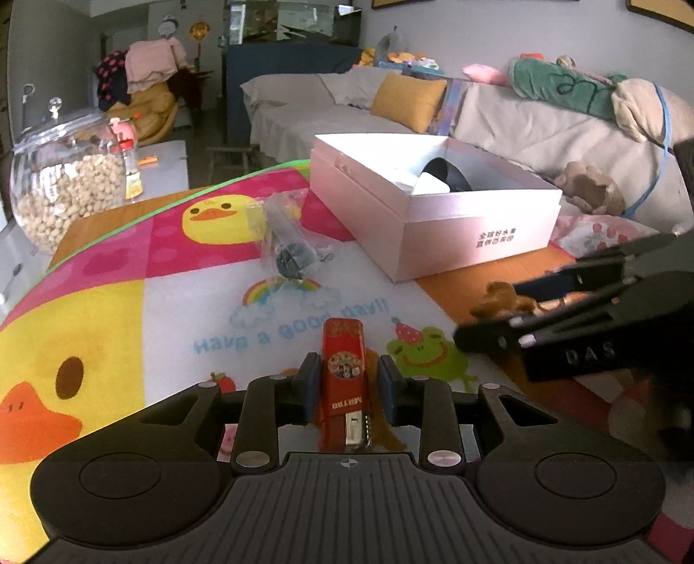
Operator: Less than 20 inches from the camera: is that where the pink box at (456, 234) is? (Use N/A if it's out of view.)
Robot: yes
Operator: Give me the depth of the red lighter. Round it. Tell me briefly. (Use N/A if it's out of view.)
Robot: About 5 inches.
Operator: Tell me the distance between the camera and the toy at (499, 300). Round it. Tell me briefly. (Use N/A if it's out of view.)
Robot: Estimated at 7 inches.
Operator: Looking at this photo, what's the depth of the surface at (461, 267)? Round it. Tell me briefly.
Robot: Its depth is about 10 inches.
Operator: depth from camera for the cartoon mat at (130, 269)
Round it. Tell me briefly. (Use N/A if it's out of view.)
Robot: 9 inches.
